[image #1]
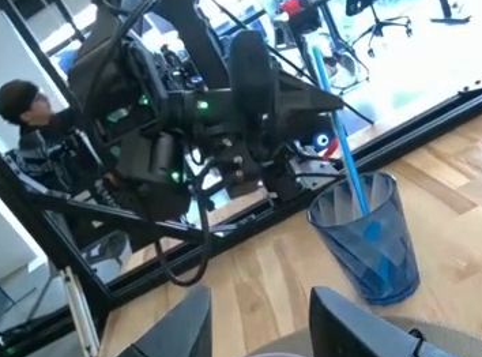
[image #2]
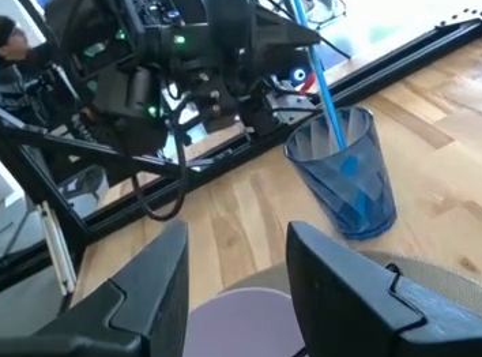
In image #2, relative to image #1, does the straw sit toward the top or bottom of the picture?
top
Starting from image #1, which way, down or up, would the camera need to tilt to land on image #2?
down
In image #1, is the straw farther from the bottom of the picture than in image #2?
no
